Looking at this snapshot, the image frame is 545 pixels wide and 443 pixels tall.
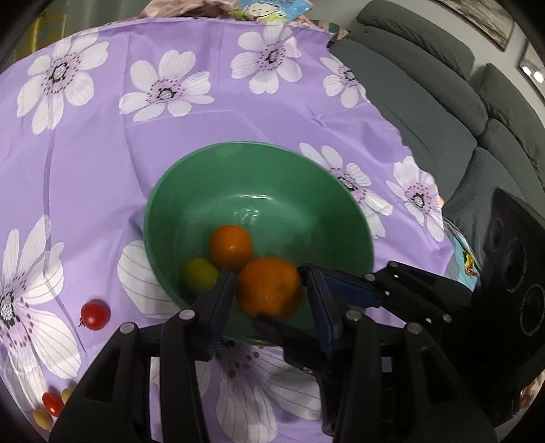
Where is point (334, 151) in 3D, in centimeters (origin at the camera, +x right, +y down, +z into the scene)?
(14.8, -17.4, 47.3)

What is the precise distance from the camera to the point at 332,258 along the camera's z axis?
0.759 feet

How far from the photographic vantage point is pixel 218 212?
0.781 feet

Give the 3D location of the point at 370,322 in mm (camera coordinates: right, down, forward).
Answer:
(38, 40, 70)

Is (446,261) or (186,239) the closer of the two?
(186,239)

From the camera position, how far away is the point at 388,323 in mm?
225

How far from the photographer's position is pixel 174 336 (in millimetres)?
62

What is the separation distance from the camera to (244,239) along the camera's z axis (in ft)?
0.625

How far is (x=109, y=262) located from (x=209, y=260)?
10.4 cm

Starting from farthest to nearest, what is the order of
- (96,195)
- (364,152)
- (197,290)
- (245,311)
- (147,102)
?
(364,152)
(147,102)
(96,195)
(197,290)
(245,311)

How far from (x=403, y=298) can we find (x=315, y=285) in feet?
0.201

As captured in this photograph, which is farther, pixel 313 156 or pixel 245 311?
pixel 313 156

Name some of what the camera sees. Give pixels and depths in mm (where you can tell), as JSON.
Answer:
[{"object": "larger orange", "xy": [269, 288], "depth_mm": 106}, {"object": "grey sofa", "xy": [443, 102]}, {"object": "green bowl", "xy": [258, 147], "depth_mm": 228}, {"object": "yellow-green fruit", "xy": [200, 274], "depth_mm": 167}, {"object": "cherry tomato", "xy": [95, 314]}]

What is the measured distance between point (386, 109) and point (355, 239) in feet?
1.809

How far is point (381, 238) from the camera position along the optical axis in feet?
1.044

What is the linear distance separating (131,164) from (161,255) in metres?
0.179

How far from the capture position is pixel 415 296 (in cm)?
10.2

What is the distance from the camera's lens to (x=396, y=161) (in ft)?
1.677
